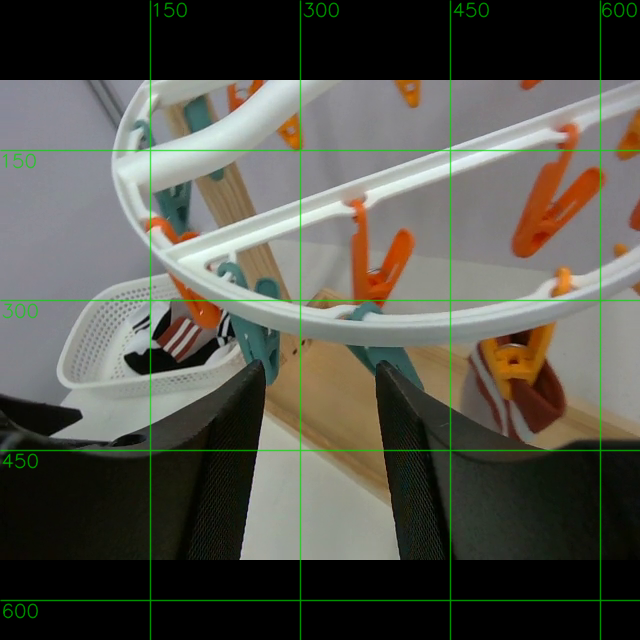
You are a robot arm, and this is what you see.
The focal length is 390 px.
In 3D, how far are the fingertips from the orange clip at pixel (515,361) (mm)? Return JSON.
{"result_mm": 92}
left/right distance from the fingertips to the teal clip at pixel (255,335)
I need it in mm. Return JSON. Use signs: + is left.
{"left_mm": 32}
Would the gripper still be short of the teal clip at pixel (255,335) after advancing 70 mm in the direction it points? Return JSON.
{"result": false}
